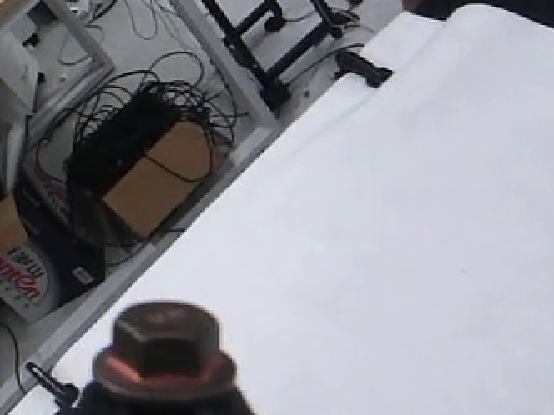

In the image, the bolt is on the left.
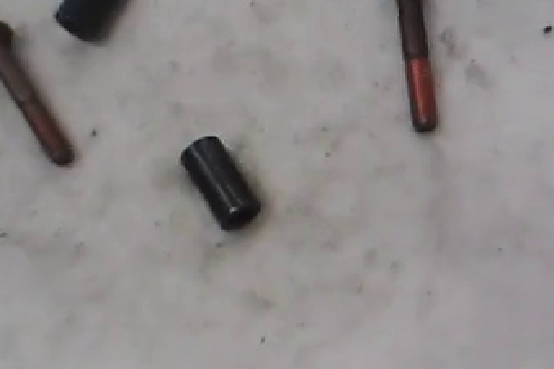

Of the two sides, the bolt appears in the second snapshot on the right.
